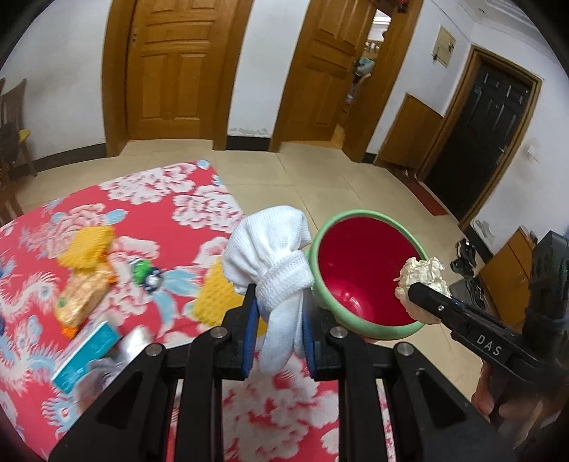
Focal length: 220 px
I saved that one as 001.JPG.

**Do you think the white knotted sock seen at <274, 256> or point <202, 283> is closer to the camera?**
The white knotted sock seen at <274, 256>.

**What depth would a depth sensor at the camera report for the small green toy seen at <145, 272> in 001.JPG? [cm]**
19.5 cm.

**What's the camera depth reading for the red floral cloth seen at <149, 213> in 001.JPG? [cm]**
27.1 cm.

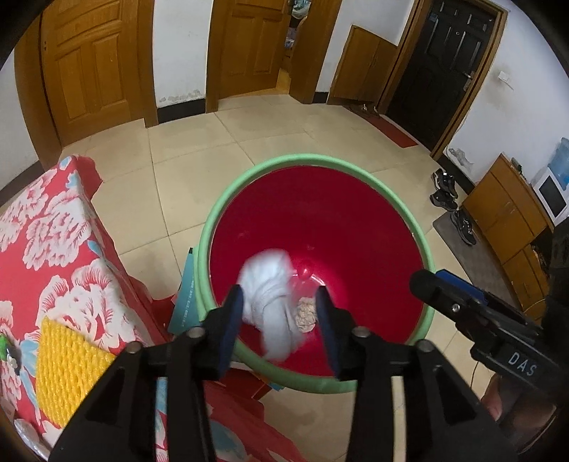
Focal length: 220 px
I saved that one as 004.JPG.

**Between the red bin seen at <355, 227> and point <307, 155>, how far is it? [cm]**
13.3 cm.

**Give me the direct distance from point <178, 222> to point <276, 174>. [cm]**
70.0 cm.

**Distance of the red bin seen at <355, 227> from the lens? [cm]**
31.3 cm.

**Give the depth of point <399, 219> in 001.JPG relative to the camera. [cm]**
150.7 cm.

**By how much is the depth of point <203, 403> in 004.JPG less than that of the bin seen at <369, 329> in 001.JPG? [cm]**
19.9 cm.

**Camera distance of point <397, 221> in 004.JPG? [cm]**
24.4 cm.

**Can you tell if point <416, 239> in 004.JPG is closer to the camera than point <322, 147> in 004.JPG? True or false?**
True.

